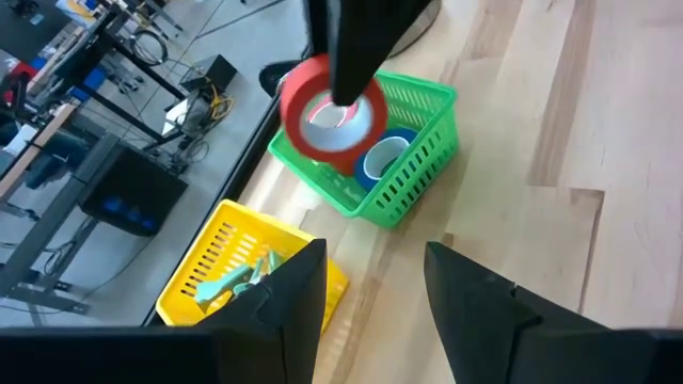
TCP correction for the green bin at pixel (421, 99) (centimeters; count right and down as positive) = 5, -3
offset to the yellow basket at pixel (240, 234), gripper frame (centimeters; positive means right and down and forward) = -12, 10, 22
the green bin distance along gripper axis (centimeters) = 18
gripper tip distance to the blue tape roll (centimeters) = 19
